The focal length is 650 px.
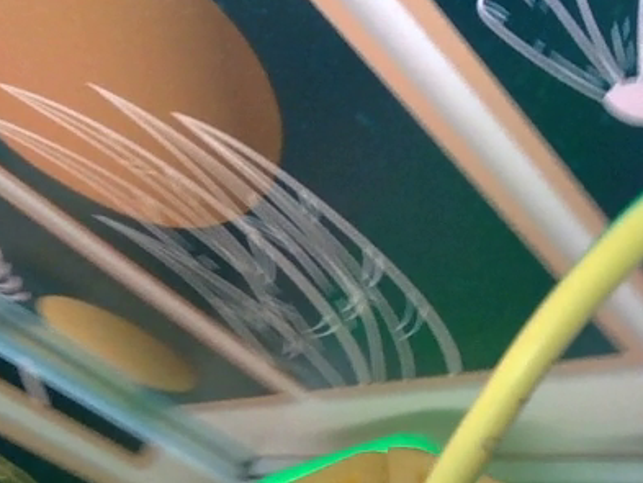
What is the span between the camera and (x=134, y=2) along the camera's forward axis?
29.9 cm

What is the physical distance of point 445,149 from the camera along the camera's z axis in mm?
297

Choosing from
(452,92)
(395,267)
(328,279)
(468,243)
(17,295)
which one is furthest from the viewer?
(17,295)

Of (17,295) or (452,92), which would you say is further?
(17,295)

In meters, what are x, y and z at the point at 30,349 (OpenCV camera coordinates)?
(-0.313, 0.117, 0.720)

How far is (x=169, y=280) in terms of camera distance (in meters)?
0.518

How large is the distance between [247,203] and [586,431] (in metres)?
0.295

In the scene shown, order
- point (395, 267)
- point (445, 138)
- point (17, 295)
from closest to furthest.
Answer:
1. point (445, 138)
2. point (395, 267)
3. point (17, 295)

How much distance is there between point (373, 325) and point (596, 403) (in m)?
0.160

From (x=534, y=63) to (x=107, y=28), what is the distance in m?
0.203

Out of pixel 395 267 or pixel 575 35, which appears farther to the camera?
pixel 395 267

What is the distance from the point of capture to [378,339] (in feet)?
1.530

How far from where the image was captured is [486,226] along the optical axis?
1.077 feet

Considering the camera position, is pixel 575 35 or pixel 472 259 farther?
pixel 472 259

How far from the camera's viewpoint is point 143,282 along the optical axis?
1.767ft

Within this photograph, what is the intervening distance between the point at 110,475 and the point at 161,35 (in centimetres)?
60.1

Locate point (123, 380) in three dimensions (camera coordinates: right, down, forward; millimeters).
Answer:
(-226, 160, 761)

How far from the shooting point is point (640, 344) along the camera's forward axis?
355 millimetres

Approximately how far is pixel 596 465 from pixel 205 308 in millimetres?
329

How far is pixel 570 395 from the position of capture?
1.403ft

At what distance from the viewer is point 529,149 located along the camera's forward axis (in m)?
0.278

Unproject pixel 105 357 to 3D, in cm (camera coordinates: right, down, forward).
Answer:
(-23.8, 12.9, 73.4)

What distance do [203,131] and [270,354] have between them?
0.258 m
